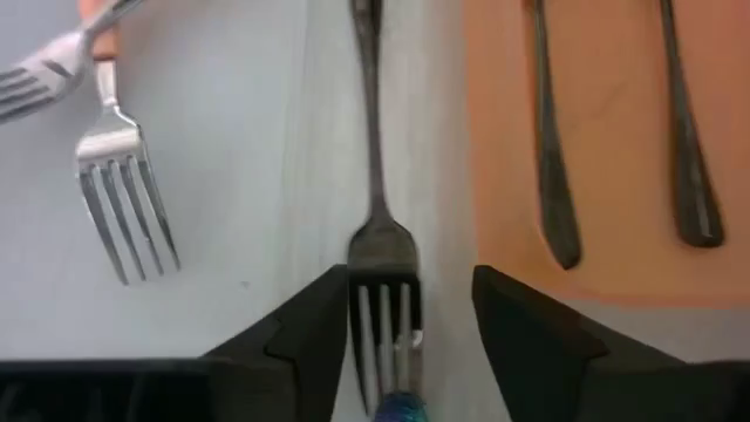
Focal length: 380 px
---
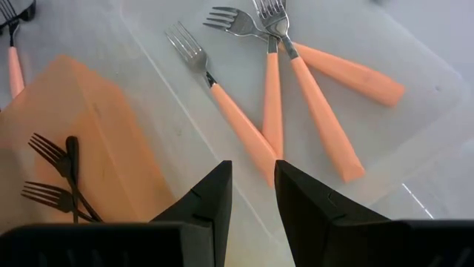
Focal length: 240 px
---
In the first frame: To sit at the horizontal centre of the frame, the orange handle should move right.
